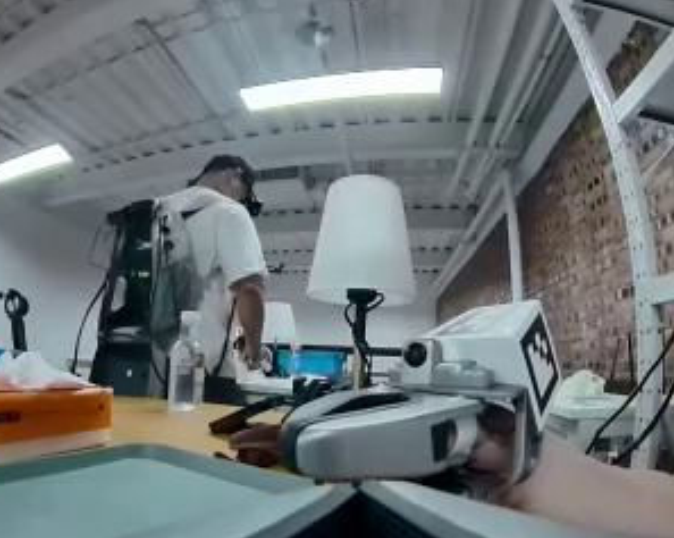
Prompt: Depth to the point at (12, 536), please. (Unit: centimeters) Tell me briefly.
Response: Along the camera's viewing axis, the point at (12, 536) is 11.5 centimeters out.

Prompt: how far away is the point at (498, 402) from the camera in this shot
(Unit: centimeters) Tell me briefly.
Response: The point at (498, 402) is at a depth of 16.3 centimeters.

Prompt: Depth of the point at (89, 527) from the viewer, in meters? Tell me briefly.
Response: From the viewpoint of this photo, the point at (89, 527) is 0.154 meters away.

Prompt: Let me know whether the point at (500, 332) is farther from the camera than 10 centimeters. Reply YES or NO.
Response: YES.

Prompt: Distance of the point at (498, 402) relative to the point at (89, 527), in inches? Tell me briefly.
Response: The distance from the point at (89, 527) to the point at (498, 402) is 10.6 inches.

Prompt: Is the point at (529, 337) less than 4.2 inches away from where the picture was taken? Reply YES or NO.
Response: NO.

